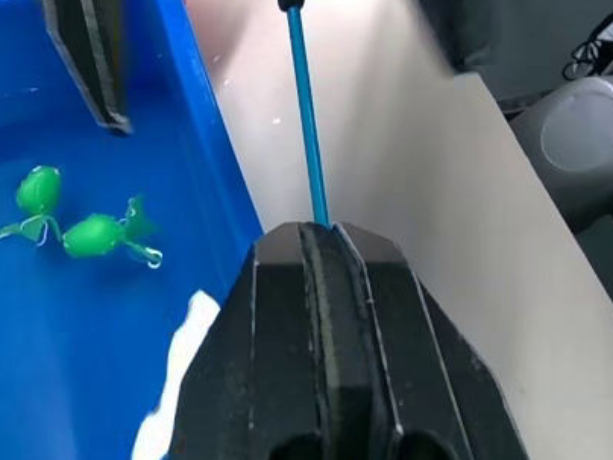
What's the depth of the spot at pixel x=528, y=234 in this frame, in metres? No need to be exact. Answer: 0.28 m.
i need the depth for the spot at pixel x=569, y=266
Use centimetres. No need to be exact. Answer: 27 cm.
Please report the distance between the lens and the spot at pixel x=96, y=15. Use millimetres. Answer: 93 mm.
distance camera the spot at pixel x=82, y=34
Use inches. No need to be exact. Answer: 4 in.
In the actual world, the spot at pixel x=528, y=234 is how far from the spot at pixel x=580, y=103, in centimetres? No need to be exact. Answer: 20 cm.
